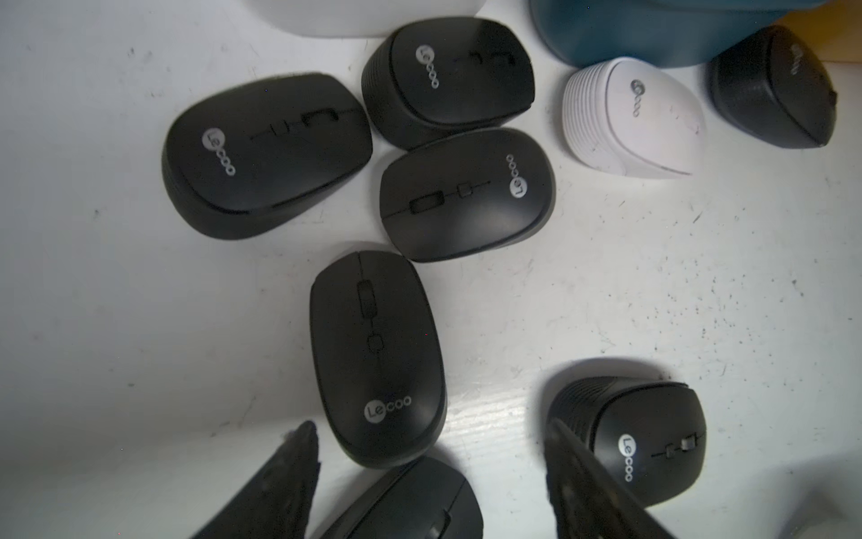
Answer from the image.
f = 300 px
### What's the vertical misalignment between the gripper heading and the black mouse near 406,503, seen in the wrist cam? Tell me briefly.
Move 7.2 cm down.

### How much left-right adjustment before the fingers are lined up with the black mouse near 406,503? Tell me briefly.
1.1 cm left, approximately.

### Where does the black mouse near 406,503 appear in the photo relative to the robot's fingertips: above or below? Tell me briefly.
The black mouse near 406,503 appears below the robot's fingertips in the photo.

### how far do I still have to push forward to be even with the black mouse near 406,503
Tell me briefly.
Approximately 1.8 cm.

